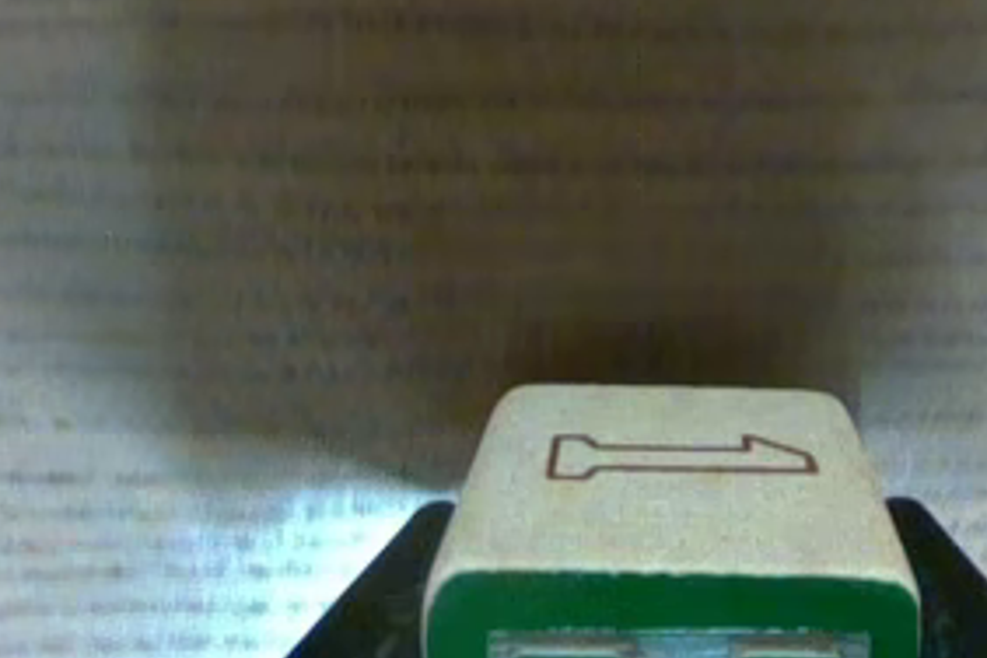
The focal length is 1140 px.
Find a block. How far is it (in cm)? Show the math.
Location: (673, 586)
Edges: (428, 591), (915, 591)
Size in pixels = 915 − 428 = 487 px
Actual size ≈ 3.0 cm
Depth = focal length × actual size / size in pixels = 1140 × 3.0 / 487 = 7.0 cm
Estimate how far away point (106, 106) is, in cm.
9.3
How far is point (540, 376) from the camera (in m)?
0.104
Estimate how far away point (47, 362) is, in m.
0.098
